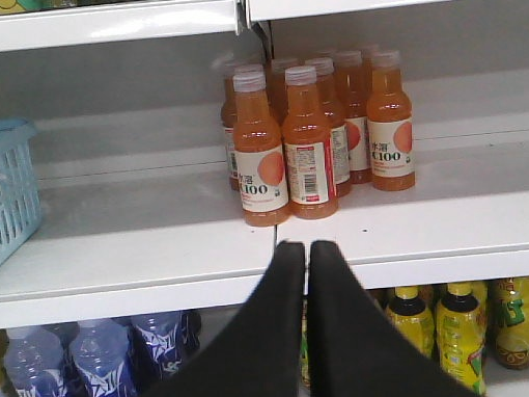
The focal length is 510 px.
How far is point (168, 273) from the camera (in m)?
0.585
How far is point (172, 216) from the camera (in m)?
0.729
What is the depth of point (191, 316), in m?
0.866
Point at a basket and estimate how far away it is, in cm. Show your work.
Pixel: (7, 187)
Endpoints: (8, 120), (8, 256)
Apparent span = 256 - 120 = 136 px
Physical span ≈ 19.0 cm
Depth = focal length * physical span / apparent span = 510 * 19.0 / 136 = 71.2 cm
